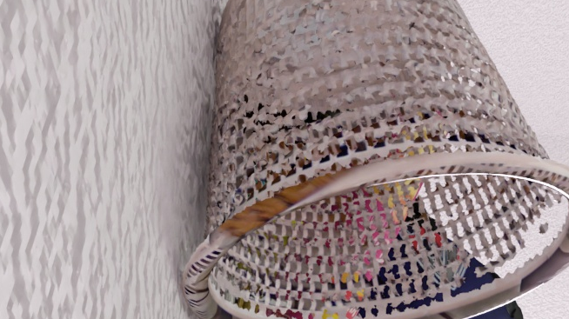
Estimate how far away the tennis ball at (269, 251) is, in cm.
65.5
